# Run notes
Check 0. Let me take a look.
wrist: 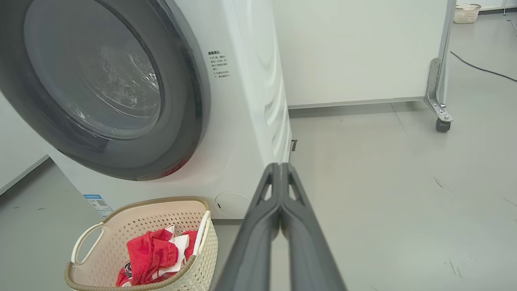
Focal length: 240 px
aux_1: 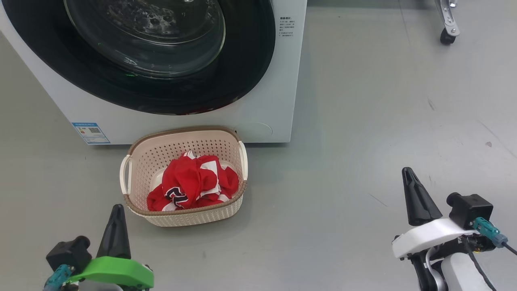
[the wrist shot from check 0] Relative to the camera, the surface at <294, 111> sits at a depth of 120 cm.
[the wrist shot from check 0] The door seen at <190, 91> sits 42 cm from the camera.
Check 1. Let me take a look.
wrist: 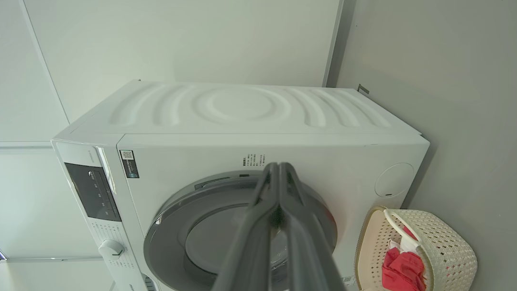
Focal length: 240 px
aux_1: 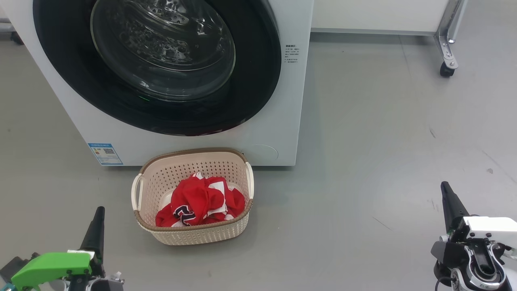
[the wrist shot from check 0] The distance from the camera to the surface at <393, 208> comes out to 58 cm.
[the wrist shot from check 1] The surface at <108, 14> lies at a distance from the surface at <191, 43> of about 21 cm.
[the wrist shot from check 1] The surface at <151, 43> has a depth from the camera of 69 cm.
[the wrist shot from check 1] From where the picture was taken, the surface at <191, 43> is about 71 cm away.
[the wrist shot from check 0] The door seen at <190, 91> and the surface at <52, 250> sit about 73 cm from each other.
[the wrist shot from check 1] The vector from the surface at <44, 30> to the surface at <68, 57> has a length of 8 cm.
